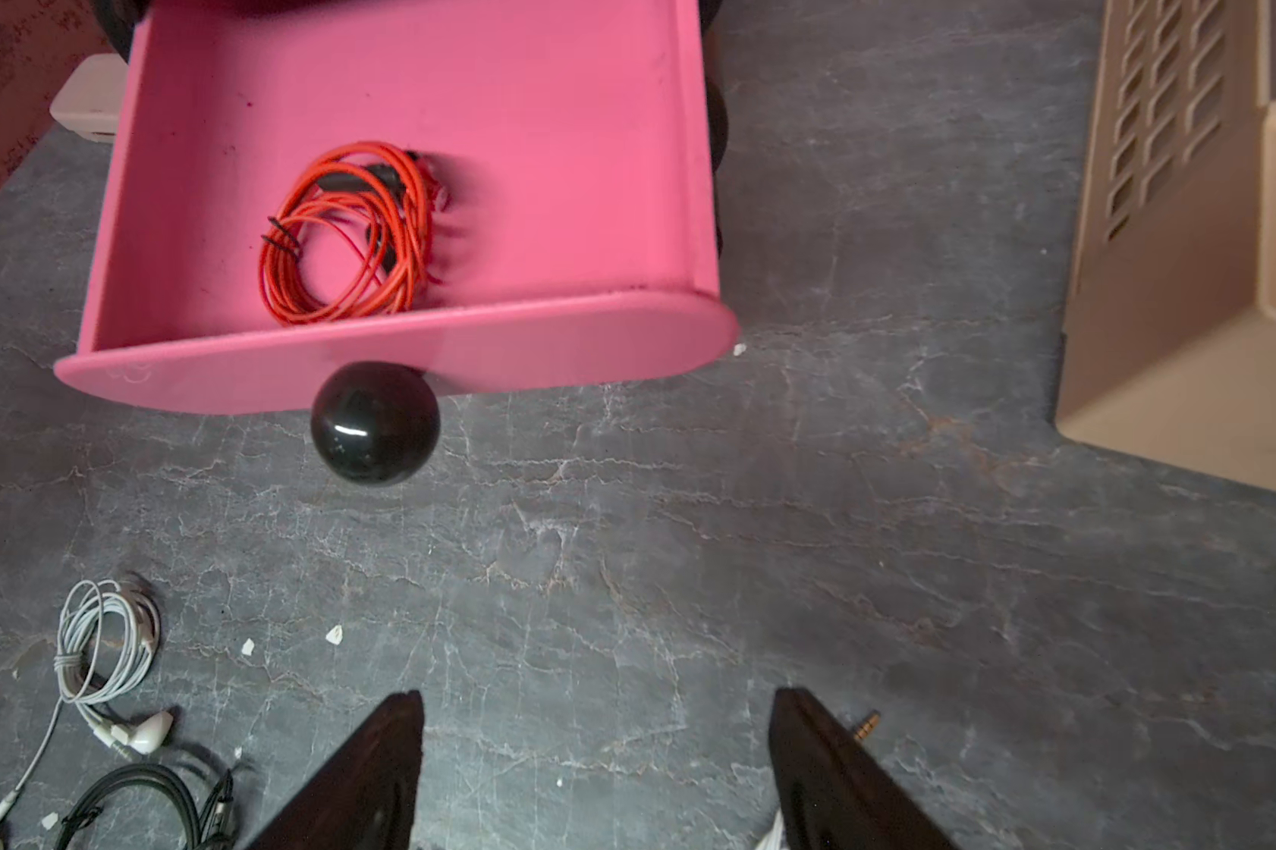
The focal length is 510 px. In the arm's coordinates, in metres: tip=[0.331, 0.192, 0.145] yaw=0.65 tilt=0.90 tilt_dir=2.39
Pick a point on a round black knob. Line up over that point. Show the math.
Round black knob: at (373, 414)
Spot straight below the gripper: (657, 696)
Gap right in the picture ≈ -0.049 m
Gap up in the picture ≈ 0.059 m
Picture right, in the arm's axes = (cos(yaw), sin(yaw)) = (cos(0.65), sin(0.65)) = (0.796, 0.605)
Picture up, in the arm's axes = (-sin(yaw), cos(yaw)) = (-0.605, 0.796)
Move = gap right × picture right + gap up × picture up = -0.049 × (0.796, 0.605) + 0.059 × (-0.605, 0.796) = (-0.075, 0.017) m
New position = tip + move = (0.331, 0.192) + (-0.075, 0.017) = (0.256, 0.209) m
Length of the move = √((-0.075)² + 0.017²) = 0.077 m
Lined up to begin with (within 0.02 m)? 0.077 ≥ 0.02, so no
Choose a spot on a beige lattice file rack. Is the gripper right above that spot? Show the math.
Beige lattice file rack: at (1192, 386)
Spot straight below the gripper: (657, 696)
Gap right in the picture ≈ 0.181 m
Gap up in the picture ≈ 0.088 m
Picture right, in the arm's axes = (cos(yaw), sin(yaw)) = (cos(0.65), sin(0.65)) = (0.796, 0.605)
Picture up, in the arm's axes = (-sin(yaw), cos(yaw)) = (-0.605, 0.796)
Move = gap right × picture right + gap up × picture up = 0.181 × (0.796, 0.605) + 0.088 × (-0.605, 0.796) = (0.091, 0.180) m
New position = tip + move = (0.331, 0.192) + (0.091, 0.180) = (0.422, 0.372) m
Length of the move = √(0.091² + 0.180²) = 0.202 m
Lined up (within 0.02 m)? 0.202 ≥ 0.02, so no
